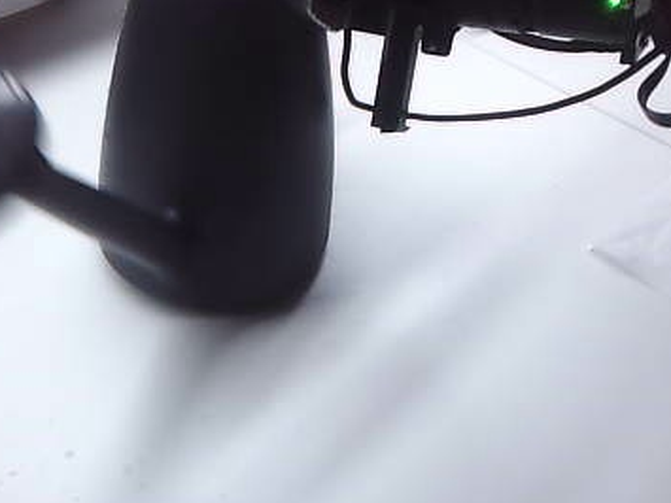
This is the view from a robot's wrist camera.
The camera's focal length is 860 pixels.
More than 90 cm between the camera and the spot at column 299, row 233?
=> Nope
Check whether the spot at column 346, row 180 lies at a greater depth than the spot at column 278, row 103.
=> Yep
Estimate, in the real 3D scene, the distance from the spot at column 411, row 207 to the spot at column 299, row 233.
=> About 12 cm
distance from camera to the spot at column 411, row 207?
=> About 55 cm
